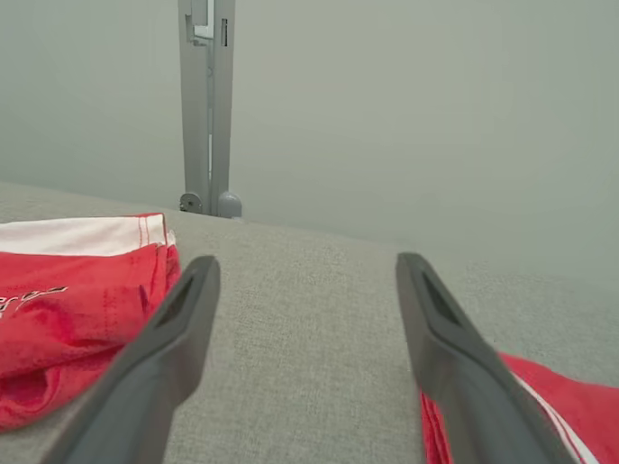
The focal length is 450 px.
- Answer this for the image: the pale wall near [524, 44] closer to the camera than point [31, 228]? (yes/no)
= No
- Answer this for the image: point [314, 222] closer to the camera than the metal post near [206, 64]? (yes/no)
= No
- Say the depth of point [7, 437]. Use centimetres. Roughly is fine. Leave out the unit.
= 20
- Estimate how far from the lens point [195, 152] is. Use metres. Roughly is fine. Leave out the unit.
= 0.69
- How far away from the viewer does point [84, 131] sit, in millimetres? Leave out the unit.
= 693
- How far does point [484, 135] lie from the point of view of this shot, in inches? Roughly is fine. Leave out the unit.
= 24
